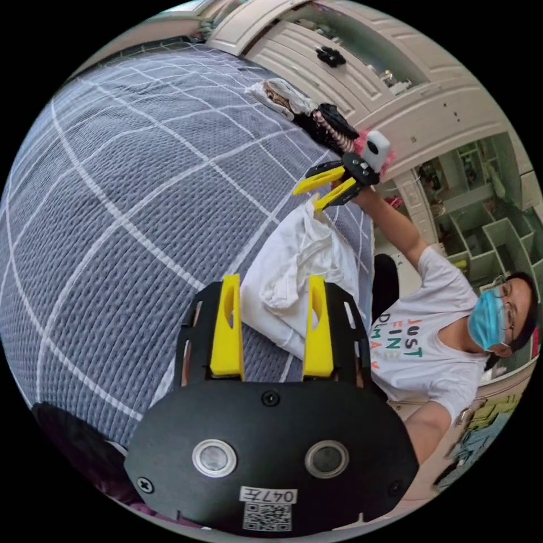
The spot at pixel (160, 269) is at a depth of 179 millimeters.
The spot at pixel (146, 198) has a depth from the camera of 178 millimeters.
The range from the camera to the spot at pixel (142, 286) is 159 millimeters.
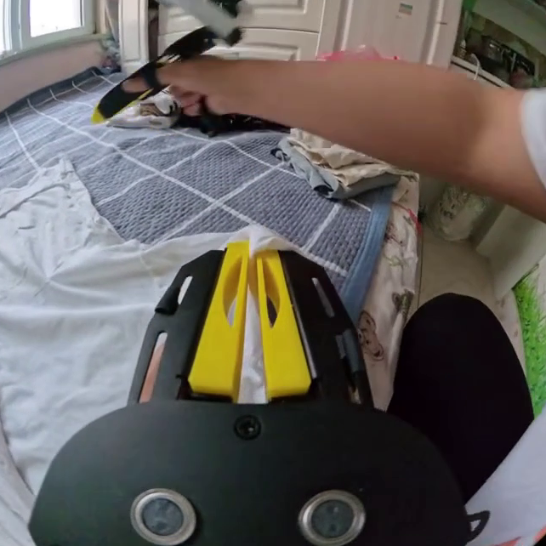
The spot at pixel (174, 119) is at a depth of 625 millimeters.
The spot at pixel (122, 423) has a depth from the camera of 46 millimeters.
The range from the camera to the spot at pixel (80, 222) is 327 millimeters.
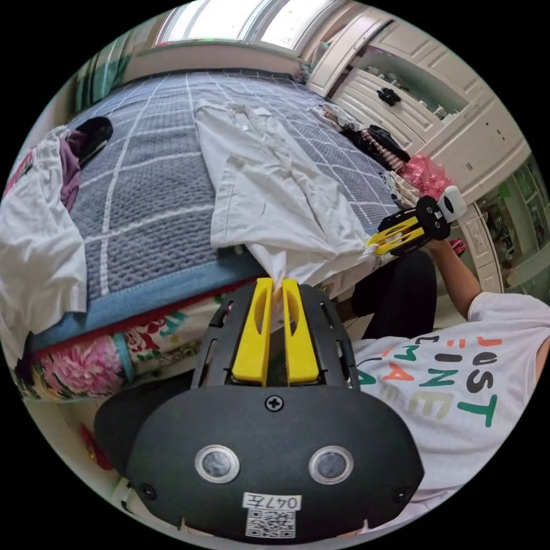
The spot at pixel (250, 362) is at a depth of 66 millimeters.
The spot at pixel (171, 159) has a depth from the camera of 238 millimeters.
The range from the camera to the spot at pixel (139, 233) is 181 millimeters.
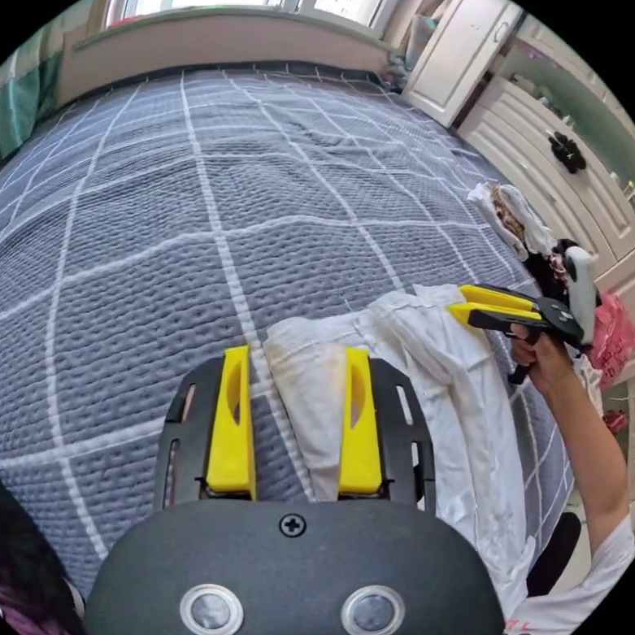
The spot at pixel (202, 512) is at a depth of 38 millimeters.
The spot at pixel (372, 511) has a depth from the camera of 44 millimeters.
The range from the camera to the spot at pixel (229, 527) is 37 millimeters.
